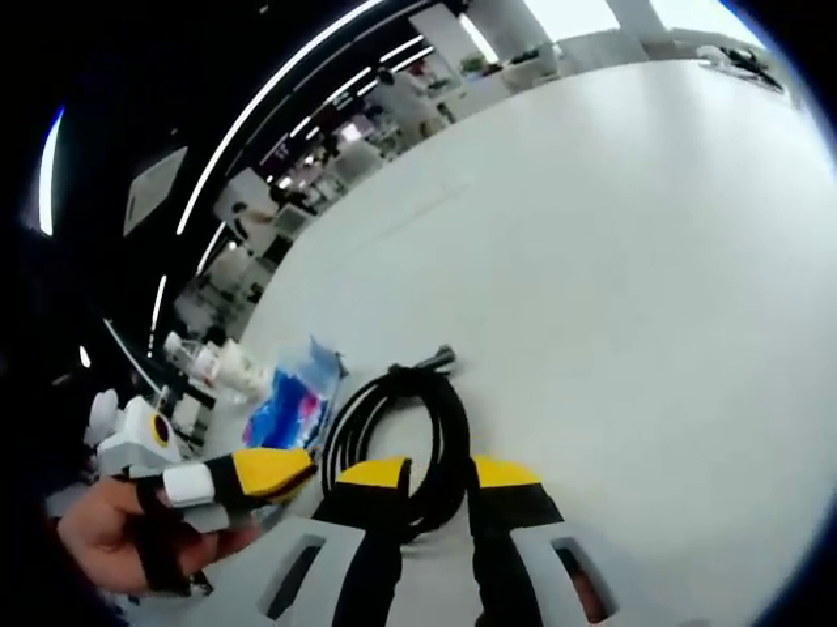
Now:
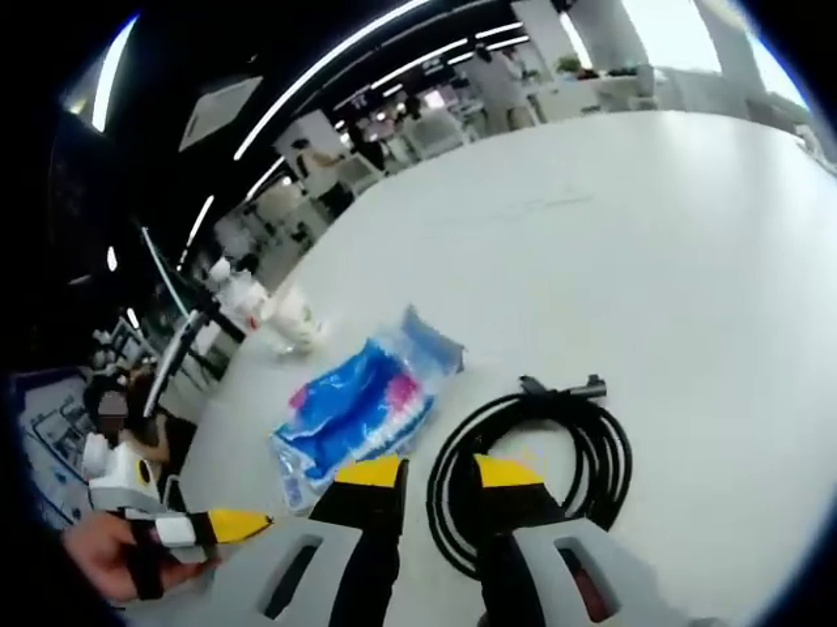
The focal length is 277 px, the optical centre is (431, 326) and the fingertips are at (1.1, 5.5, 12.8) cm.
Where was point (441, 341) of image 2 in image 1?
[326, 355]
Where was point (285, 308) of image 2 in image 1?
[227, 362]
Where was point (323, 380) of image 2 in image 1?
[259, 412]
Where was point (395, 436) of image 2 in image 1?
[307, 441]
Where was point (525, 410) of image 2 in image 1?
[387, 393]
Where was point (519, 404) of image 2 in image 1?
[379, 388]
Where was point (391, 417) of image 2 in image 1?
[303, 427]
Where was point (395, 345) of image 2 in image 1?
[298, 367]
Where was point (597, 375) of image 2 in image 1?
[446, 345]
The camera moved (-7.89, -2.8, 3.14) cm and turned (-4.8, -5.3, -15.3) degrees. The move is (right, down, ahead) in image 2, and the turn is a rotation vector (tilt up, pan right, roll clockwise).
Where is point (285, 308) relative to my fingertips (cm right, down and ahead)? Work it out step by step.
Match in image 1: (227, 362)
Lens distortion: too large to triangulate
Depth ≈ 30.4 cm
Right of the camera ≈ -17.8 cm
Down from the camera ≈ -2.1 cm
Offset = (right, down, depth) - fingertips = (-17.8, -2.1, 30.4) - (1.1, 5.5, 12.8) = (-18.9, -7.6, 17.6) cm
Would the fingertips close on that exact spot? no
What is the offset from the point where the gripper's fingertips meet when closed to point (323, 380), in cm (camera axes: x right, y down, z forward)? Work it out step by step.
Match in image 1: (259, 412)
Lens distortion: too large to triangulate
Depth ≈ 24.4 cm
Right of the camera ≈ -10.2 cm
Down from the camera ≈ 5.1 cm
Offset = (right, down, depth) - fingertips = (-10.2, 5.1, 24.4) - (1.1, 5.5, 12.8) = (-11.3, -0.4, 11.6) cm
Would the fingertips close on that exact spot? no
